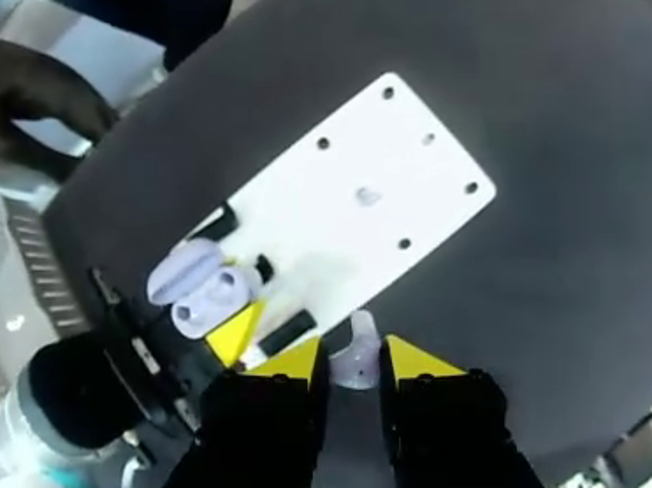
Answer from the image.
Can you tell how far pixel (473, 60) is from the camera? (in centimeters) 32.4 centimeters
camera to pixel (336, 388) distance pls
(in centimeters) 34.8 centimeters
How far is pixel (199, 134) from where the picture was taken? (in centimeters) 37.7 centimeters
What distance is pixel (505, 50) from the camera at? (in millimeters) 317 millimeters
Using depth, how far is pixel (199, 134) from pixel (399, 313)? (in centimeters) 27.8 centimeters
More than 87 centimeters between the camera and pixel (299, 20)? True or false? false
